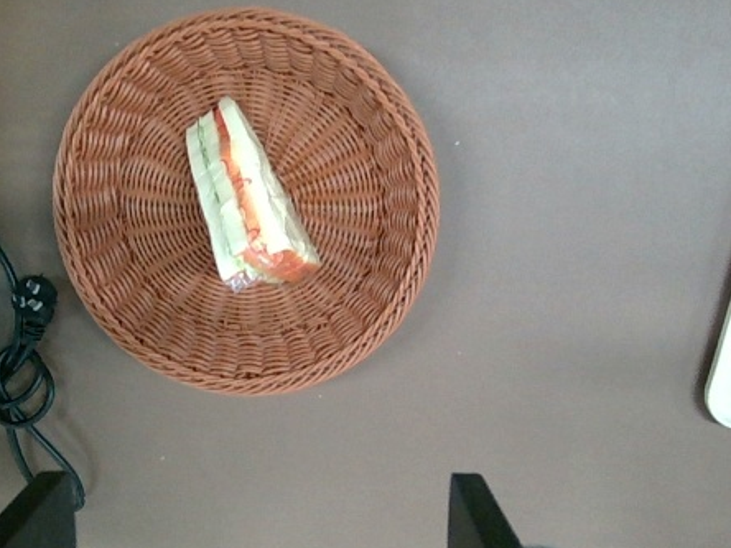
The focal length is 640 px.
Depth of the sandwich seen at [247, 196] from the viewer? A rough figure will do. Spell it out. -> four hundred twenty-six millimetres
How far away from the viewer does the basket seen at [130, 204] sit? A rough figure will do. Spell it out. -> five hundred twelve millimetres
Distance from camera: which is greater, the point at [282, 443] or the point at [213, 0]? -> the point at [282, 443]
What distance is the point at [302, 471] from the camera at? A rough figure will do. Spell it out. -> five hundred eighty-seven millimetres
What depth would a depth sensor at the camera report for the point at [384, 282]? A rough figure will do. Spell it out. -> five hundred twelve millimetres
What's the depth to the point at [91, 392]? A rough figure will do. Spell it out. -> five hundred fifty-nine millimetres
